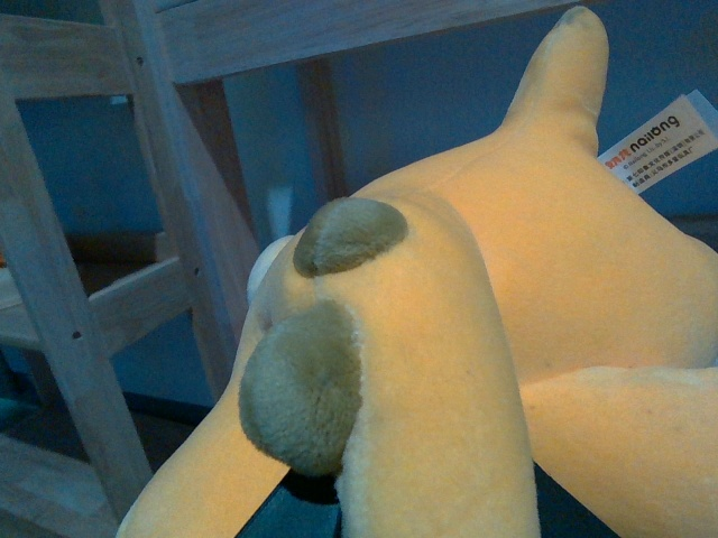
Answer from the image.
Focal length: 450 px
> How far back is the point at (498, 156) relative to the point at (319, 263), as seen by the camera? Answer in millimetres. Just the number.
65
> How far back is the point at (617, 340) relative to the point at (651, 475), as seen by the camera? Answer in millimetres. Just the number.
25
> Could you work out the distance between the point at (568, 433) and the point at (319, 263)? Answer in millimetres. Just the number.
67
